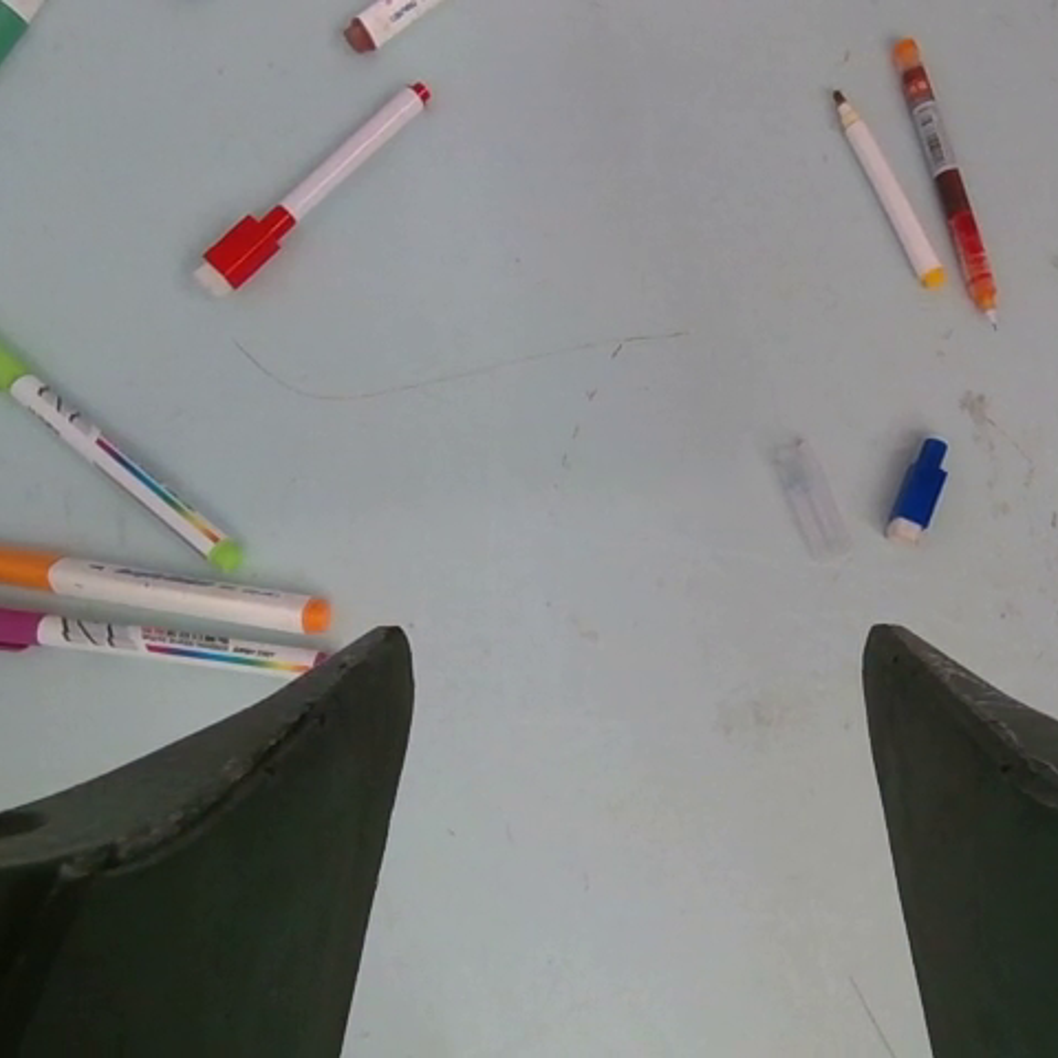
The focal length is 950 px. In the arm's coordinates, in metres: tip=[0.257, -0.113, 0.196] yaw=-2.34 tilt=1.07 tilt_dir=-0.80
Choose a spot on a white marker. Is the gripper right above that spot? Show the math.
White marker: at (898, 208)
Where the gripper would land: (609, 680)
Offset right in the image ≈ 0.109 m
Offset up in the image ≈ 0.179 m
Image right, in the arm's axes = (cos(yaw), sin(yaw)) = (cos(-2.34), sin(-2.34)) = (-0.696, -0.718)
Image up, in the arm's axes = (-sin(yaw), cos(yaw)) = (0.718, -0.696)
Move = offset right × image right + offset up × image up = 0.109 × (-0.696, -0.718) + 0.179 × (0.718, -0.696) = (0.053, -0.203) m
Target = tip + move = (0.257, -0.113) + (0.053, -0.203) = (0.310, -0.316) m
Length of the move = √(0.053² + (-0.203)²) = 0.210 m
Lined up (within 0.02 m)? 0.210 ≥ 0.02, so no
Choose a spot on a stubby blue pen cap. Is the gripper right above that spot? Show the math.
Stubby blue pen cap: at (924, 483)
Where the gripper would land: (609, 680)
Offset right in the image ≈ 0.113 m
Offset up in the image ≈ 0.070 m
Image right, in the arm's axes = (cos(yaw), sin(yaw)) = (cos(-2.34), sin(-2.34)) = (-0.696, -0.718)
Image up, in the arm's axes = (-sin(yaw), cos(yaw)) = (0.718, -0.696)
Move = offset right × image right + offset up × image up = 0.113 × (-0.696, -0.718) + 0.070 × (0.718, -0.696) = (-0.028, -0.130) m
Target = tip + move = (0.257, -0.113) + (-0.028, -0.130) = (0.229, -0.243) m
Length of the move = √((-0.028)² + (-0.130)²) = 0.133 m
Lined up (within 0.02 m)? 0.133 ≥ 0.02, so no
